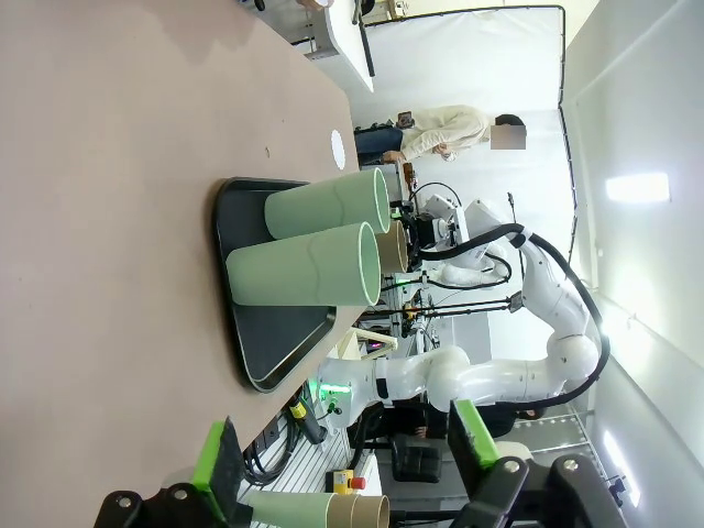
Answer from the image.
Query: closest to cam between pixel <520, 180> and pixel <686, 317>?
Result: pixel <686, 317>
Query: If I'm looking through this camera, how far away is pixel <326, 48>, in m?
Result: 1.14
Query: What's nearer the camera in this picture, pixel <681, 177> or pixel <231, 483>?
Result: pixel <231, 483>
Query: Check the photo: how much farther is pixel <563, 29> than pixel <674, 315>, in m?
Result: 0.47
